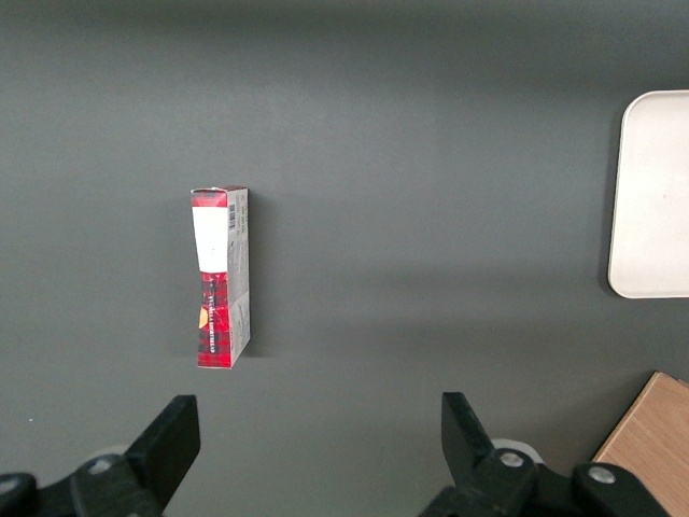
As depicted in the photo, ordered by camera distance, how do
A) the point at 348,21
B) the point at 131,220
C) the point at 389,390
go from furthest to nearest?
the point at 389,390, the point at 131,220, the point at 348,21

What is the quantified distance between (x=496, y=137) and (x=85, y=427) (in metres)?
0.689

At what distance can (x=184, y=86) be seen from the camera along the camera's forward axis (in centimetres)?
50.9

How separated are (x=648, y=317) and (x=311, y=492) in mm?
539

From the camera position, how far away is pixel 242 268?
1.688ft

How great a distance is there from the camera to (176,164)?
20.67 inches

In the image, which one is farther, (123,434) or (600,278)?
(123,434)

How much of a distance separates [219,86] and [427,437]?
1.810 ft

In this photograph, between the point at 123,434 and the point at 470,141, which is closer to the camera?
the point at 470,141

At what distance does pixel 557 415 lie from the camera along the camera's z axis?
595 millimetres

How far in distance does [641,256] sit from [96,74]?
2.399ft

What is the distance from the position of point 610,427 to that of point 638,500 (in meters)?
0.634

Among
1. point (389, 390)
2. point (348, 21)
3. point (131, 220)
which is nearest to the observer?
point (348, 21)

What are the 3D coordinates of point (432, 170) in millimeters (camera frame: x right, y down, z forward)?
(107, -118, 529)

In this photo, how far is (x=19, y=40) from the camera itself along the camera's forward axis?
49.6cm

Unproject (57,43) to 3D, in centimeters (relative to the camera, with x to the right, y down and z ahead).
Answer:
(-34.7, -26.4, 49.8)

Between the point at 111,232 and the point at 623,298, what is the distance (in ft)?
2.265

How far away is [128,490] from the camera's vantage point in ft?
0.288

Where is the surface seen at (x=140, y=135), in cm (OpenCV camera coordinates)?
(-25.8, -16.1, 51.8)

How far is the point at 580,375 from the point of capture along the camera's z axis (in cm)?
58.3

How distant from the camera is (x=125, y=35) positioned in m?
0.497

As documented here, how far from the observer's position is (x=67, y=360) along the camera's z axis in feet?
1.879

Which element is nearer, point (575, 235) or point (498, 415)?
point (575, 235)
